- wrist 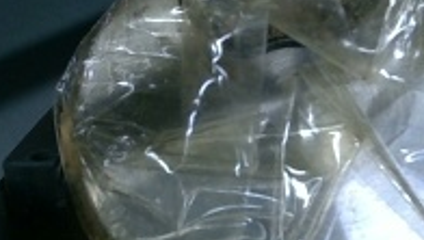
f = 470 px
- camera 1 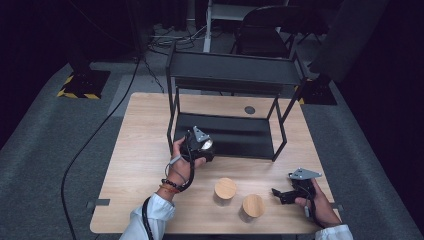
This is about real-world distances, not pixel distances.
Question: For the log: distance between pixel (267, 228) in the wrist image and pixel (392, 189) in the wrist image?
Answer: 2 cm

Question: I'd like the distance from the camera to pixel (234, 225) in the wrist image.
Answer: 7 cm

